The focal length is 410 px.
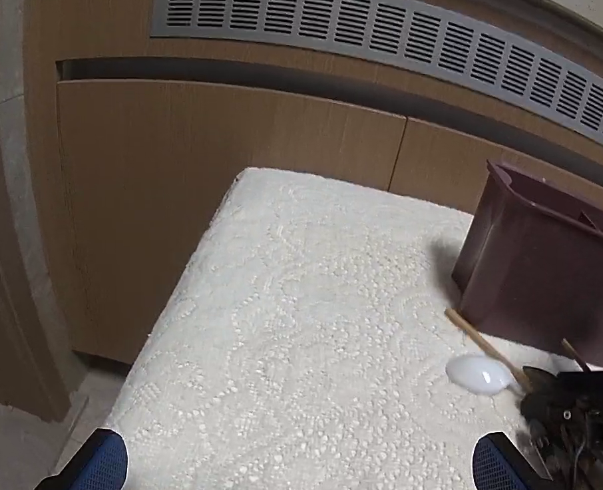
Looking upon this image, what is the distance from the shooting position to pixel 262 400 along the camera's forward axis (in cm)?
19.9

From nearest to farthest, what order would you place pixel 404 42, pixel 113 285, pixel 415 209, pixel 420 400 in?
pixel 420 400 → pixel 404 42 → pixel 415 209 → pixel 113 285

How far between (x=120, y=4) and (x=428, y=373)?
497mm

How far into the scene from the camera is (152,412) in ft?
0.589

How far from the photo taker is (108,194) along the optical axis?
52.2 cm

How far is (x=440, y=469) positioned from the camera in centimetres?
17.6

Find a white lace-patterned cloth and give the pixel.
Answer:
(297,394)

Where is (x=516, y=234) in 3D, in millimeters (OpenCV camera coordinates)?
(137, -11, 238)

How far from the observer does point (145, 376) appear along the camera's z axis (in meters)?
0.200

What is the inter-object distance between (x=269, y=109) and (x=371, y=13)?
157 millimetres

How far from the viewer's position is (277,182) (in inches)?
17.12

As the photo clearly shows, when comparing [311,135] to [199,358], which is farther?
[311,135]

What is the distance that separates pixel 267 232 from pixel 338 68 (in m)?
0.208

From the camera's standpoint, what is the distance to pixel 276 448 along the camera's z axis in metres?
0.176

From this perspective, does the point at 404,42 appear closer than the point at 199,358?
No

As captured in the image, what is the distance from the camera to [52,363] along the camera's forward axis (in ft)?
2.073

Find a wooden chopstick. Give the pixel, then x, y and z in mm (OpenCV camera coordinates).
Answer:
(468, 328), at (120, 57, 273)

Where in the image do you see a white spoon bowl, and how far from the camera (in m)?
[475, 374], 0.233 m

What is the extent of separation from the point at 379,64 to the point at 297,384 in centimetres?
34.8

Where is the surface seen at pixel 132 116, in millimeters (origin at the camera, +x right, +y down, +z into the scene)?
(-208, -167, 464)

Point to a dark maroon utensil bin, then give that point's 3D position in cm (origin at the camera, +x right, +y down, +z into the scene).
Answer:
(564, 279), at (18.1, 1.7, 24.1)
